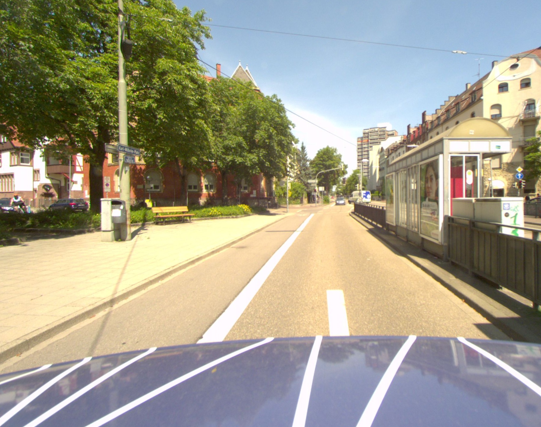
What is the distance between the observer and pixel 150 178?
1247 inches

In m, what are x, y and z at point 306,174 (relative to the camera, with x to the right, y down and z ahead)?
(7.66, -8.03, 55.67)

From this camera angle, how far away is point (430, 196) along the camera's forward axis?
221 inches

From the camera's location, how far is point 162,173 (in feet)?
115

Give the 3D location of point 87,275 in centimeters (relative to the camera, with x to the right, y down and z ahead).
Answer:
(-355, 123, 640)

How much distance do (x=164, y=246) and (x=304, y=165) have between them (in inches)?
1969

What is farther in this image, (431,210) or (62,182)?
(62,182)

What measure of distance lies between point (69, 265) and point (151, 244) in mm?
2830

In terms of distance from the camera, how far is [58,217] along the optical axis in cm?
1336

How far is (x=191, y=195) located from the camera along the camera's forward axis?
37248 mm

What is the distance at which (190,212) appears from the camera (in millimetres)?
17696

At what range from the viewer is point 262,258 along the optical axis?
25.3 feet

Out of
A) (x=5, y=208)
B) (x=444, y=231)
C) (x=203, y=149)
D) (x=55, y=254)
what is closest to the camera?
(x=444, y=231)

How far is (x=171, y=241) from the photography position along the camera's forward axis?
10.4 m

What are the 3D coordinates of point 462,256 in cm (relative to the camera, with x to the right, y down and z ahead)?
(381, 87, 495)

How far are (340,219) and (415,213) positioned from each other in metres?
11.9

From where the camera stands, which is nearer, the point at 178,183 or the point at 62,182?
the point at 178,183

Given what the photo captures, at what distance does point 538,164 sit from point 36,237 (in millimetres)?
42218

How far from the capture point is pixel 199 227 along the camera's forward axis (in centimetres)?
1455

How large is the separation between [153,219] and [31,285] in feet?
27.1

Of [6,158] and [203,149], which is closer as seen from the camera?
[203,149]

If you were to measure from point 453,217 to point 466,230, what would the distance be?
2.18 feet

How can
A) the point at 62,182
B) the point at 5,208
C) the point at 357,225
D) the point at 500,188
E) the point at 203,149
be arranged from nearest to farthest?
the point at 357,225
the point at 203,149
the point at 5,208
the point at 500,188
the point at 62,182
